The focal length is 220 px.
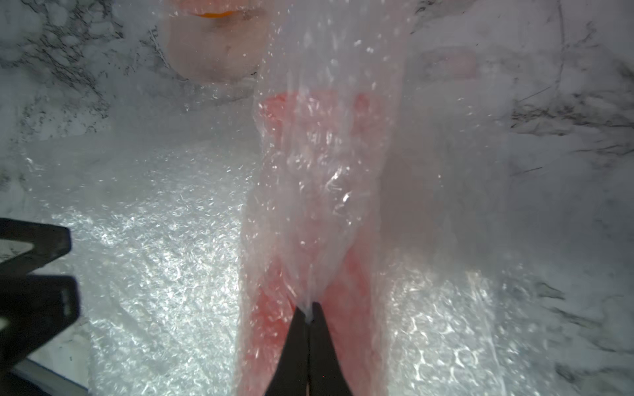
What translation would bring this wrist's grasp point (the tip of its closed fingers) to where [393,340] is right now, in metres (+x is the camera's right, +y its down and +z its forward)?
(0.067, 0.060, 0.082)

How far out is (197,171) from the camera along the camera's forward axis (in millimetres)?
216

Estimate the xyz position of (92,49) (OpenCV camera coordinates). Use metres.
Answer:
(-0.242, -0.149, 0.247)

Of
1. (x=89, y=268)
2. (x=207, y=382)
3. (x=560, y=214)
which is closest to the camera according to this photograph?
(x=560, y=214)

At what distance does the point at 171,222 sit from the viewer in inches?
8.65

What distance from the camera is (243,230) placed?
0.203m

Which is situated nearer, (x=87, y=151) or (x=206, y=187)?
(x=206, y=187)

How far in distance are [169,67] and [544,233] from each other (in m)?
0.353

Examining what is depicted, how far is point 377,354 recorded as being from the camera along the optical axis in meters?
0.175

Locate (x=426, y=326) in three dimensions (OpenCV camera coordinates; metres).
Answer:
(0.092, 0.098, 0.172)

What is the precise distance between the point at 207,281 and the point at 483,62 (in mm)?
291

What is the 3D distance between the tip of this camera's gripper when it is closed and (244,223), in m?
0.125

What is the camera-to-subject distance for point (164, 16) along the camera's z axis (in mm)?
229

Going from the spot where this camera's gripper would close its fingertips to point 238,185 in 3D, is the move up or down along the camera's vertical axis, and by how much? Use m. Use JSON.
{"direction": "up", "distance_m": 0.056}

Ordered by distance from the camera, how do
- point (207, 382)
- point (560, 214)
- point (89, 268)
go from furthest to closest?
point (89, 268), point (207, 382), point (560, 214)

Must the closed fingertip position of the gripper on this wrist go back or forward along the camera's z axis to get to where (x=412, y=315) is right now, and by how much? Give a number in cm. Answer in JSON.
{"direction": "forward", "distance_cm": 7.9}

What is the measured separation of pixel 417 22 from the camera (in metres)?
0.181

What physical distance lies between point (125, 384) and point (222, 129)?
0.856ft

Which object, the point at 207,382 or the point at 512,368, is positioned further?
the point at 207,382

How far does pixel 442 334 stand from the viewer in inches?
6.70

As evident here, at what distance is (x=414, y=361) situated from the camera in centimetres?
17.3

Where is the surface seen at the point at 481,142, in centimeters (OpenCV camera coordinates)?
(13.2, -3.6, 17.0)

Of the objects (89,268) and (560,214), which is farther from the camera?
(89,268)

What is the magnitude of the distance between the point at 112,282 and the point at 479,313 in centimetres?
34.1

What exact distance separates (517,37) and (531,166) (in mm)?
92

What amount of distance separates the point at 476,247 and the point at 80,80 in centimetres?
42.3

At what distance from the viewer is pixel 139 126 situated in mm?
231
